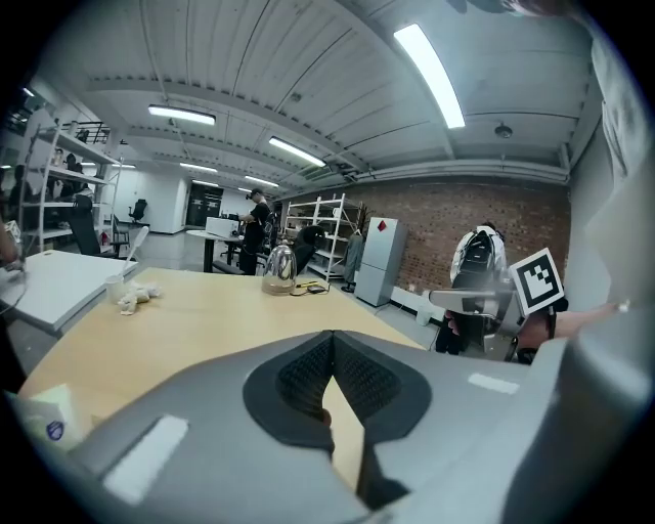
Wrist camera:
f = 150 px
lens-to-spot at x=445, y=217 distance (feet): 7.1
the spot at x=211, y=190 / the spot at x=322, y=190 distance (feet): 12.7
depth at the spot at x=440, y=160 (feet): 7.2
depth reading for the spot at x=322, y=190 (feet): 15.4
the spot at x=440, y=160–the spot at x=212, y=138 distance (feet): 16.1
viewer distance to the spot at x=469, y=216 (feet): 6.1
